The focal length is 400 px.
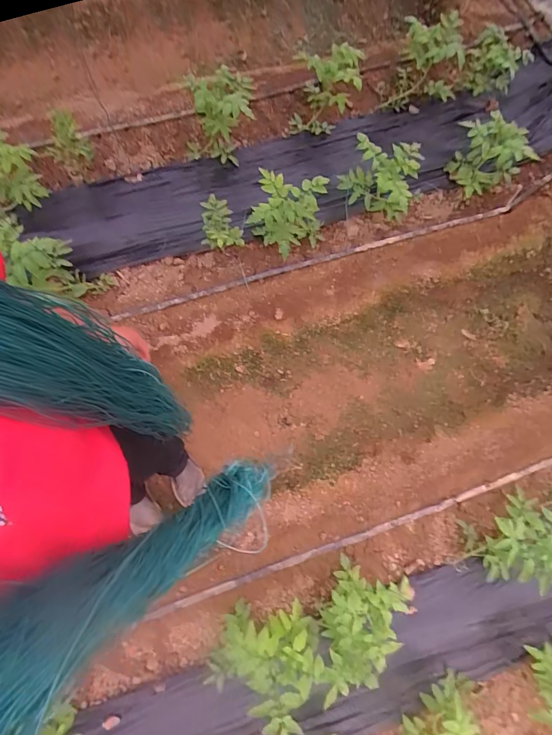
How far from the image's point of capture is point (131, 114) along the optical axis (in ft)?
5.000

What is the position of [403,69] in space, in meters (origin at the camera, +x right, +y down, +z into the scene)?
(0.595, -1.391, 1.889)

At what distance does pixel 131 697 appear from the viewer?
1137mm

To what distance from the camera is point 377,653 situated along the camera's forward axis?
962mm

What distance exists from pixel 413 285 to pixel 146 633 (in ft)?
4.657

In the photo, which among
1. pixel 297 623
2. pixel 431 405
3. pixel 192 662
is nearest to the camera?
pixel 297 623

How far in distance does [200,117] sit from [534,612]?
1.935 m

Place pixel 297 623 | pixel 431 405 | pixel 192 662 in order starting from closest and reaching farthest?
pixel 297 623 < pixel 192 662 < pixel 431 405

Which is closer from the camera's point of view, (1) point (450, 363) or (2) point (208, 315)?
(2) point (208, 315)

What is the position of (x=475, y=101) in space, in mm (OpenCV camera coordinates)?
(920, -1227, 1863)

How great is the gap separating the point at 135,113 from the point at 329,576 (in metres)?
1.738

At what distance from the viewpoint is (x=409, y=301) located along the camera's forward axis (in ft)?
4.968

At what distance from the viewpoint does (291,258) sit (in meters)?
1.423

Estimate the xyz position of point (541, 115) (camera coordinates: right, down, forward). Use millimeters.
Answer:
(1180, -1123, 1801)

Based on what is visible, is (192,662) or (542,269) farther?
(542,269)

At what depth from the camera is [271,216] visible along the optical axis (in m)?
1.268

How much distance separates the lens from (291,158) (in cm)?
165.4

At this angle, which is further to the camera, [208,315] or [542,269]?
[542,269]

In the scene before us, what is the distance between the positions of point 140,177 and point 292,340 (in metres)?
0.841

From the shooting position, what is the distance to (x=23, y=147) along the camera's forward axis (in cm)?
129.0

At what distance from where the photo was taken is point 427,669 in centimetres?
116.5

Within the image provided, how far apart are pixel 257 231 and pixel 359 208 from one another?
1.351 feet

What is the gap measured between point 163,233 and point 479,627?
1.678 m
